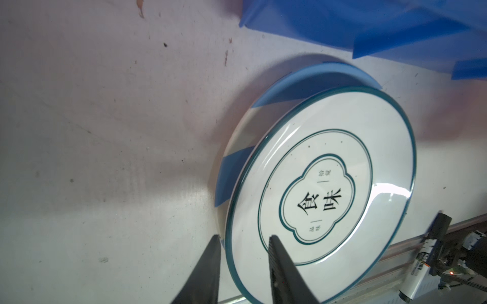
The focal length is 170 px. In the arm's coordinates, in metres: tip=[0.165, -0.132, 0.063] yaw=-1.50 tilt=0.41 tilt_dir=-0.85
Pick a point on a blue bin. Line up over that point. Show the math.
Blue bin: pixel (430, 34)
Spot straight below the gripper: (231, 220)
Gap right in the image ≈ 0.100 m
Gap up in the image ≈ 0.106 m
Image right, in the arm's axes = (cos(yaw), sin(yaw)) = (cos(-1.50), sin(-1.50)) = (0.071, -0.997)
Image up, in the arm's axes = (-sin(yaw), cos(yaw)) = (0.997, 0.071)
Move = gap right × image right + gap up × image up = 0.100 × (0.071, -0.997) + 0.106 × (0.997, 0.071) = (0.113, -0.092) m
Goal = tip + move = (0.165, -0.132) + (0.113, -0.092) = (0.278, -0.224) m
Length of the move = √(0.113² + (-0.092)²) = 0.146 m
Lined up before moving (within 0.02 m)? 0.146 ≥ 0.02, so no
